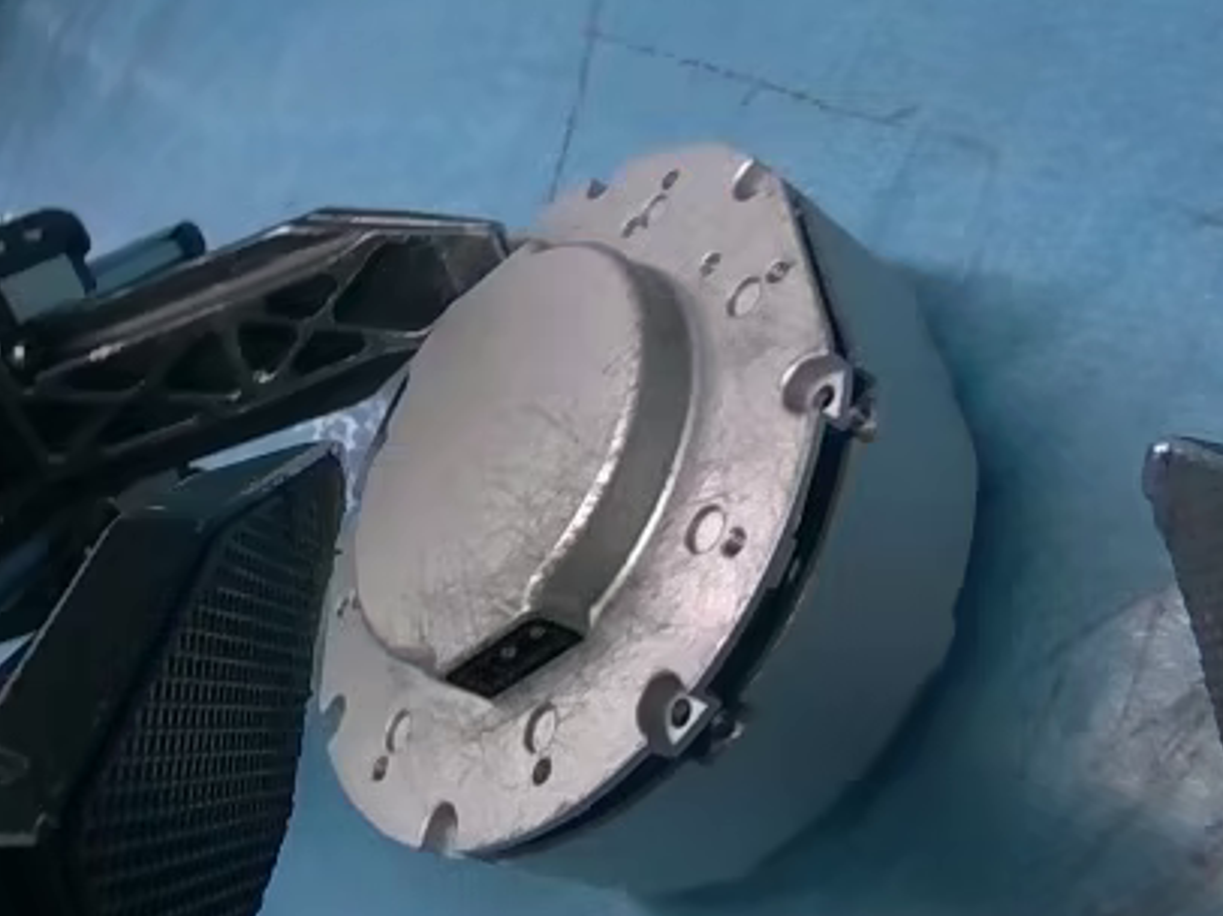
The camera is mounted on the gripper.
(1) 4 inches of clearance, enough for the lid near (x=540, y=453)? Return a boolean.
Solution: true
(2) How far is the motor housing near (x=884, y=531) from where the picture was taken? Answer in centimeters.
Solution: 13.1 centimeters
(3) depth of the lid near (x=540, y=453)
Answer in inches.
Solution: 5.4 inches
